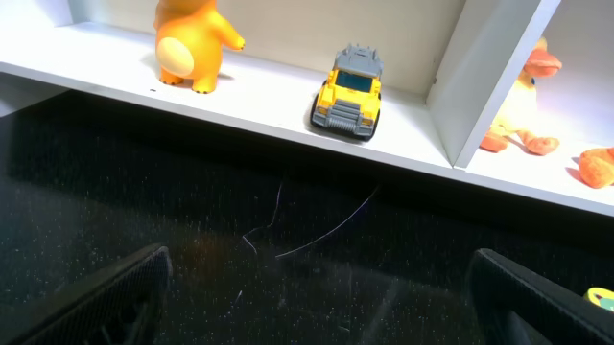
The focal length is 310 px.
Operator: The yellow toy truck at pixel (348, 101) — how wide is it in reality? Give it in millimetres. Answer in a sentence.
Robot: In reality, the yellow toy truck at pixel (348, 101) is 54 mm wide.
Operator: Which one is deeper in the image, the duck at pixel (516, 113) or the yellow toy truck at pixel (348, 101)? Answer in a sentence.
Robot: From the camera's viewpoint, the farther of the yellow toy truck at pixel (348, 101) and the duck at pixel (516, 113) is the duck.
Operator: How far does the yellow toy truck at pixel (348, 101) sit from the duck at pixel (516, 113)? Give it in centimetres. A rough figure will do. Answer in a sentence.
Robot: Measured point to point, the duck at pixel (516, 113) and the yellow toy truck at pixel (348, 101) are 20 cm apart.
